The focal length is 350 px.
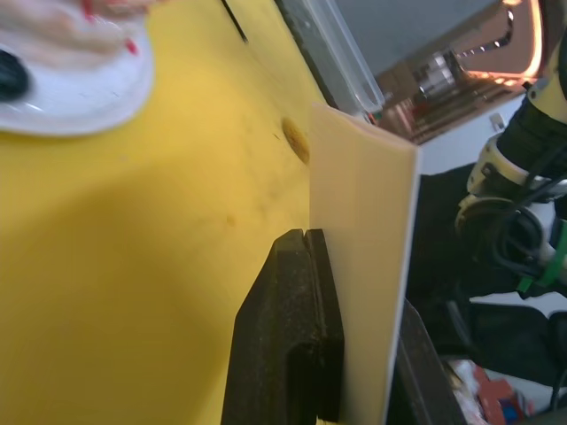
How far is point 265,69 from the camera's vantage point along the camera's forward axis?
291 millimetres

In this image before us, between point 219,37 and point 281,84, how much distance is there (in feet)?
0.25

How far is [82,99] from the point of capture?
0.12 metres

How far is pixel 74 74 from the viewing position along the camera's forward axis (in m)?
0.12

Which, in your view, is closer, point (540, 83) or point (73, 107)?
point (73, 107)

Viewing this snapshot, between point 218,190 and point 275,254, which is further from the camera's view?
point 218,190

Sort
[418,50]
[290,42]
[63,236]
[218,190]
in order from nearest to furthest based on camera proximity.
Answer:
[63,236], [218,190], [290,42], [418,50]

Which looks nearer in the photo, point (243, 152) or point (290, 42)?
point (243, 152)

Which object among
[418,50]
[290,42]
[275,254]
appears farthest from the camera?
[418,50]

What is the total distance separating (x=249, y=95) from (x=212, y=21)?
0.197 ft

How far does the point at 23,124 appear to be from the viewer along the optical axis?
0.324 ft

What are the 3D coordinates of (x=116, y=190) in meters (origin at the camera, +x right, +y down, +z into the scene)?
(-0.060, -0.009, 0.126)

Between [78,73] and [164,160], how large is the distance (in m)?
0.05

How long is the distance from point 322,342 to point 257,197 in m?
0.15

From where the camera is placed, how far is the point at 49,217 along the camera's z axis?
0.340 ft

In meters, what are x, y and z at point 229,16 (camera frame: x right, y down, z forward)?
(-0.042, -0.159, 0.276)

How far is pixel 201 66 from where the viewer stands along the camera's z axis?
20.9 cm

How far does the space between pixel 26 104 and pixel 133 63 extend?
5.1 centimetres

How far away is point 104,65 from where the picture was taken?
12.7cm

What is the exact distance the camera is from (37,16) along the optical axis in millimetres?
94

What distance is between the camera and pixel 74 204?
11.2 centimetres

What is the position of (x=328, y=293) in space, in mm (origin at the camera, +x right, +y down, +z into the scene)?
(8, 14, 64)

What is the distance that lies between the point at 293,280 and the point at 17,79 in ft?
0.31
